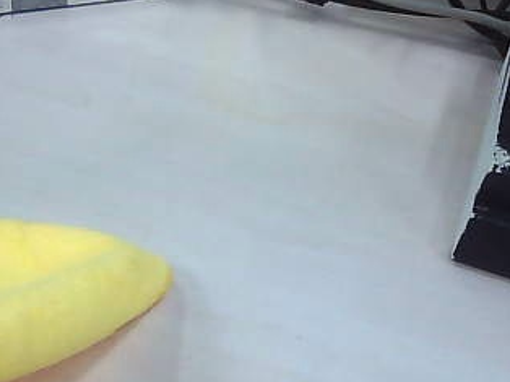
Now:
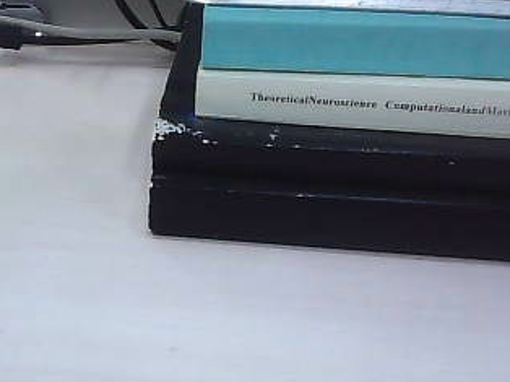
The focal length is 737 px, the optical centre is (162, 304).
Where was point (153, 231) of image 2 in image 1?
[455, 258]
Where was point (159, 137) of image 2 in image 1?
[497, 169]
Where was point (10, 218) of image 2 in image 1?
[309, 209]
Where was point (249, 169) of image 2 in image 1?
out of view
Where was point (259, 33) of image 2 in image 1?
out of view
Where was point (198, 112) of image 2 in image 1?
out of view
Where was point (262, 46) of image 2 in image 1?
out of view
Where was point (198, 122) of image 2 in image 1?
out of view
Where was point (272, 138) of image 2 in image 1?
out of view
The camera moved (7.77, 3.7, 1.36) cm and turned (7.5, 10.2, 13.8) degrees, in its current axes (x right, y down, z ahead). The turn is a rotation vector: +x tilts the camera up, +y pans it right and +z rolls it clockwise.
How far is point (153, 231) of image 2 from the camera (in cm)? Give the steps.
In image 1: (455, 258)
Lens distortion: small
Without the rotation = (455, 258) rotated by (-7.5, -10.2, -13.8) degrees = (305, 304)
Parallax in x = 305 - 153 = 152 px
Pixels from centre = 305 - 162 = 143 px
Depth = (focal length * move right - pixels from centre * move ahead) / parallax = (737 * 7.77 - 143 * 1.36) / 152 = (5726.49 - 194.48) / 152 = 5532.01 / 152 = 36.4 cm
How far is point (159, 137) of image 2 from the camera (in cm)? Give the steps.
In image 1: (497, 169)
Lens distortion: small
Without the rotation = (497, 169) rotated by (-7.5, -10.2, -13.8) degrees = (318, 216)
Parallax in x = 318 - 159 = 159 px
Pixels from centre = 318 - 162 = 156 px
Depth = (focal length * move right - pixels from centre * move ahead) / parallax = (737 * 7.77 - 156 * 1.36) / 159 = (5726.49 - 212.16) / 159 = 5514.33 / 159 = 34.7 cm
